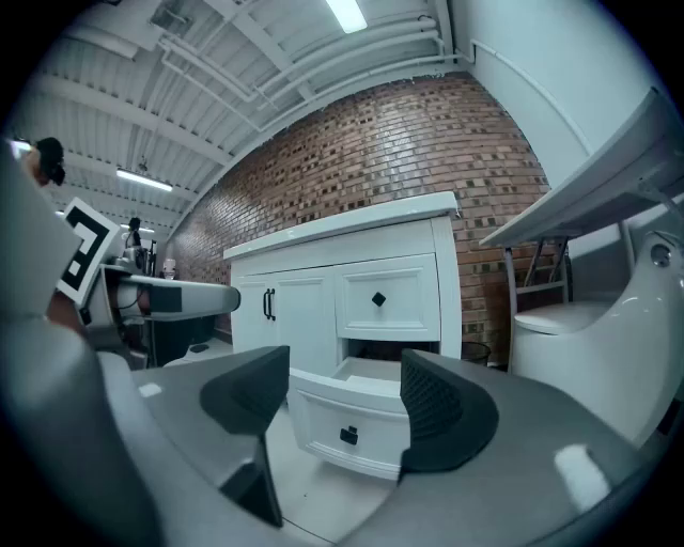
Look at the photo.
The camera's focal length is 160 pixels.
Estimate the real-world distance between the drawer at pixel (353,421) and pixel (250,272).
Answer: About 69.5 cm
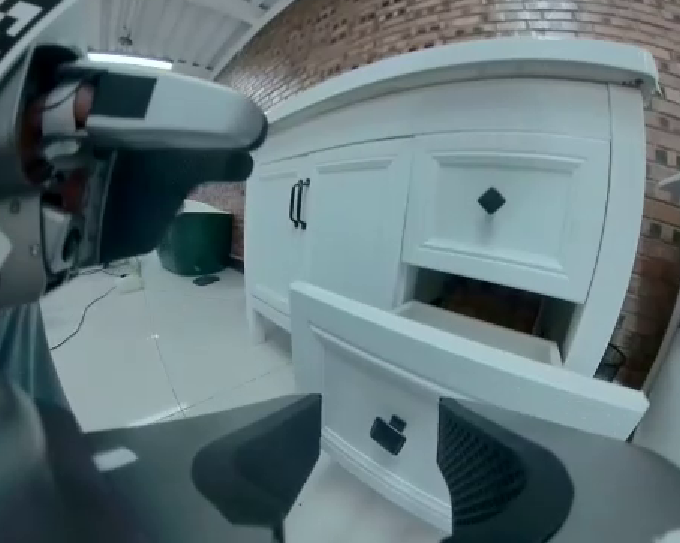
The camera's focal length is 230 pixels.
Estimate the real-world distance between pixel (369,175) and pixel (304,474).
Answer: About 43.2 cm
